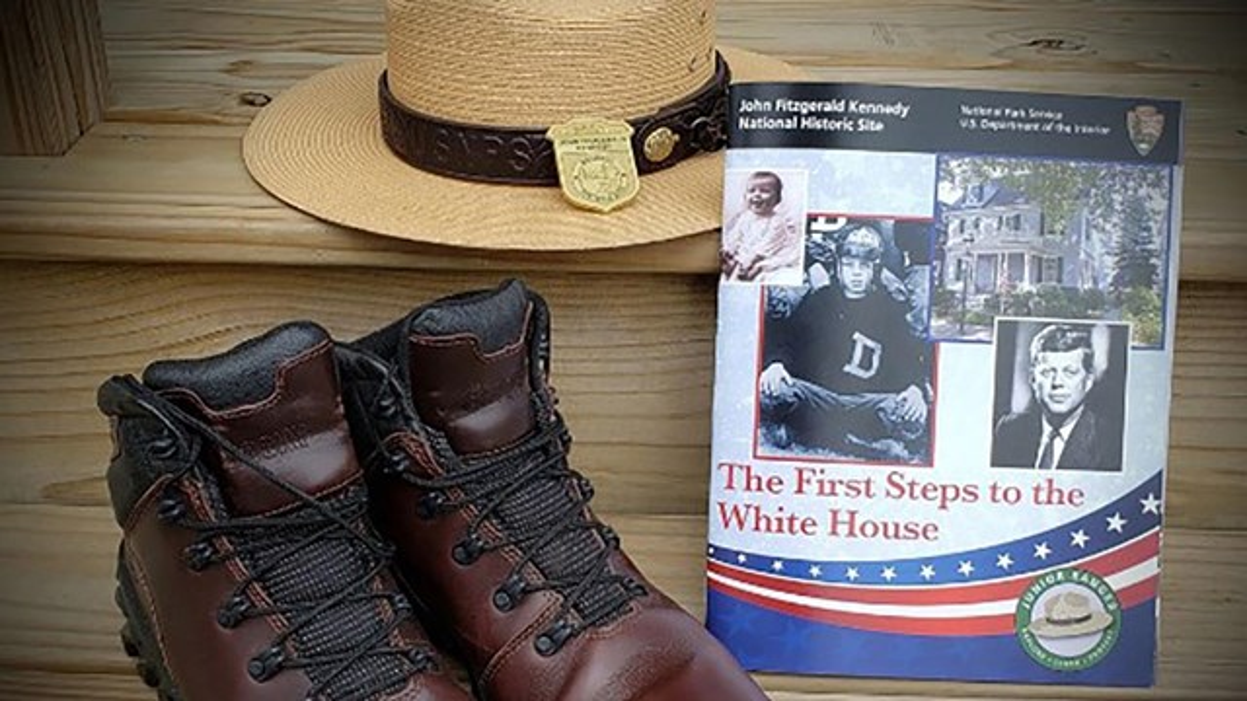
distance camera to the booklet (m) ... 1.177
distance camera to the point at (604, 211) (m) ... 1.194
distance camera to the point at (343, 534) (m) ... 1.055
distance camera to the point at (924, 569) (m) ... 1.173
distance camera to the point at (906, 4) (m) ... 1.606
